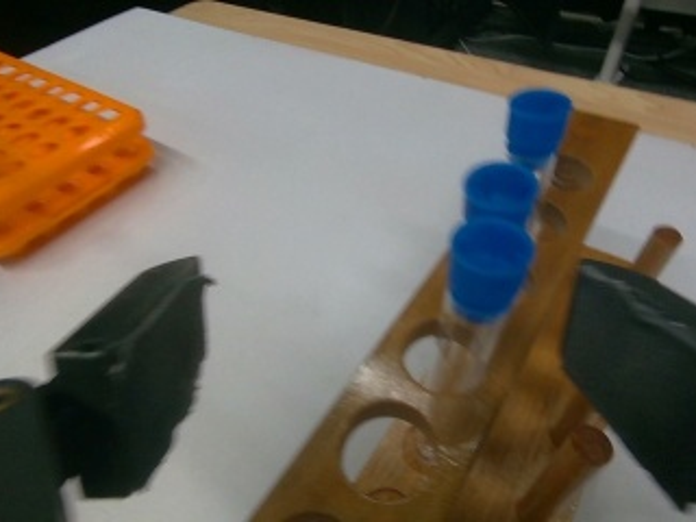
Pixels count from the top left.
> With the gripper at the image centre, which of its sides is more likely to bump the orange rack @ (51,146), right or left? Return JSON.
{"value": "left"}
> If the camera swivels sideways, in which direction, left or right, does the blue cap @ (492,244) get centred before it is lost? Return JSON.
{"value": "right"}
